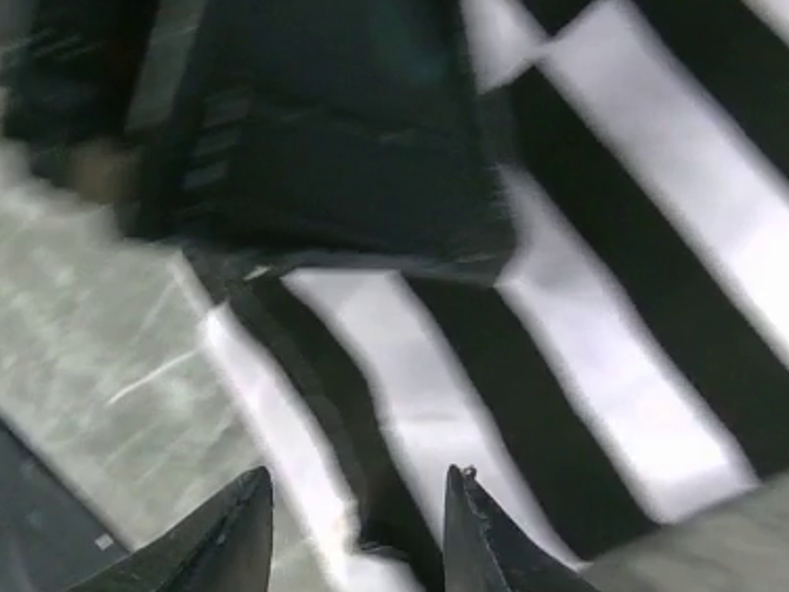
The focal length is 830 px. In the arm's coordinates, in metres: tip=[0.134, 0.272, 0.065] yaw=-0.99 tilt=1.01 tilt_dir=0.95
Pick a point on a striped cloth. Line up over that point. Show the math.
Striped cloth: at (766, 93)
Spot straight below the gripper: (479, 478)
Error right in the picture ≈ 0.064 m
Error up in the picture ≈ 0.081 m
Picture right, in the arm's axes = (cos(yaw), sin(yaw)) = (cos(-0.99), sin(-0.99)) = (0.549, -0.836)
Picture up, in the arm's axes = (-sin(yaw), cos(yaw)) = (0.836, 0.549)
Move = error right · picture right + error up · picture up = 0.064 · (0.549, -0.836) + 0.081 · (0.836, 0.549) = (0.103, -0.009) m
Goal = tip + move = (0.134, 0.272) + (0.103, -0.009) = (0.237, 0.263) m
Length of the move = √(0.103² + (-0.009)²) = 0.103 m
Lined up before the move (within 0.02 m)? 0.103 ≥ 0.02, so no
